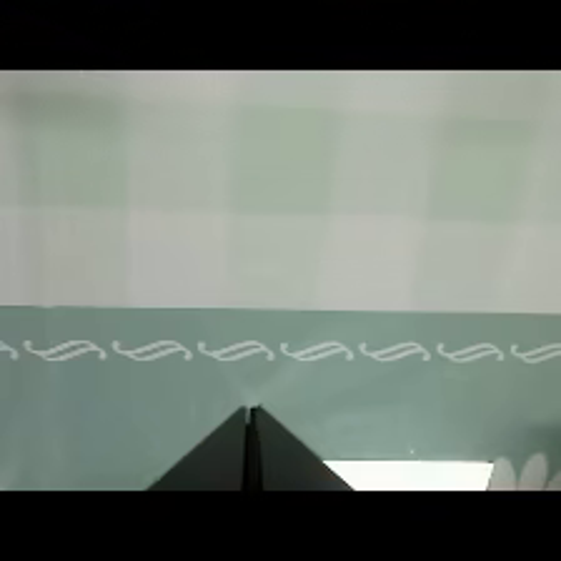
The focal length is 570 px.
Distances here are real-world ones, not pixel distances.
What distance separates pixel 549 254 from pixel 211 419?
0.182 meters

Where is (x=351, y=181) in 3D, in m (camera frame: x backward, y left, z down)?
(-0.252, -0.048, -0.057)

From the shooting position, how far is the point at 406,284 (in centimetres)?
27.4

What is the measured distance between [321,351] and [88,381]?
0.113m

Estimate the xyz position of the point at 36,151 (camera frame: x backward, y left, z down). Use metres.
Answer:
(-0.231, 0.083, -0.065)

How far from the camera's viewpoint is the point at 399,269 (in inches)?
10.65

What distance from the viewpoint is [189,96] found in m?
0.231

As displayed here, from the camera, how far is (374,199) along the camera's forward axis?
257mm

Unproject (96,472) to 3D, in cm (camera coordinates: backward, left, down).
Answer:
(-28.9, 7.4, 8.1)

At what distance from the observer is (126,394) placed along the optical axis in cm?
27.4

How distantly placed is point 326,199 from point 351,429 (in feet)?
0.398

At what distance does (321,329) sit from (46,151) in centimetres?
14.5

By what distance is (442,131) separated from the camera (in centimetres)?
25.0

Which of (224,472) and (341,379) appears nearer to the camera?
(224,472)

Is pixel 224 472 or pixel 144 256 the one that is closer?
pixel 224 472

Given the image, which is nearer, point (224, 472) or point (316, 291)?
point (224, 472)

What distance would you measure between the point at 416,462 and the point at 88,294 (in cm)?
19.3

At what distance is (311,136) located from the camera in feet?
0.796

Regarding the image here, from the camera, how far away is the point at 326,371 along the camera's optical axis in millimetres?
285

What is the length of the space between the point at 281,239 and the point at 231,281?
30mm

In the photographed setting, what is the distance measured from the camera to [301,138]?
0.797 ft
